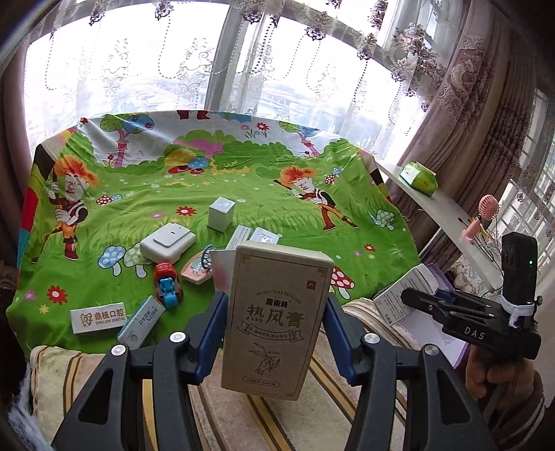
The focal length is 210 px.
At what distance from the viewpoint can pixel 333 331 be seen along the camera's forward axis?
0.090m

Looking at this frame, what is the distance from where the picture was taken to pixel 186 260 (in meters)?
0.310

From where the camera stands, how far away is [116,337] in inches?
7.36

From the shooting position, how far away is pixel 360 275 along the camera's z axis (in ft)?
1.259

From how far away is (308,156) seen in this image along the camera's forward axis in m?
0.656

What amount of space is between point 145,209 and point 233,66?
0.515 meters

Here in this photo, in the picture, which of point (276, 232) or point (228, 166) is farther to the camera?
point (228, 166)

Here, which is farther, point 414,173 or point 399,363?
point 414,173

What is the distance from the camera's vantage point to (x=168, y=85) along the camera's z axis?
451mm

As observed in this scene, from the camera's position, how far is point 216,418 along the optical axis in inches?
4.53

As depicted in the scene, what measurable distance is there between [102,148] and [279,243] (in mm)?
511

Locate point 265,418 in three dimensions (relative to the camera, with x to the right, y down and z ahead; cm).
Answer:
(-0.6, 13.6, 12.1)

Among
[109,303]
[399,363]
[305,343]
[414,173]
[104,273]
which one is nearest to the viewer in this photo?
[399,363]

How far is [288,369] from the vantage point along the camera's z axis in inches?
4.12

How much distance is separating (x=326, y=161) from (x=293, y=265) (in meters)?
0.599

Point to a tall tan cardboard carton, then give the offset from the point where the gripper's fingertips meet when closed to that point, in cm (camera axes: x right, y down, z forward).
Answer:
(276, 317), offset (0.2, 0.5, -2.6)

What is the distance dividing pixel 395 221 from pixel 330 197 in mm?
199

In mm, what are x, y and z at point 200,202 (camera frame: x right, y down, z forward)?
(-152, -78, 422)
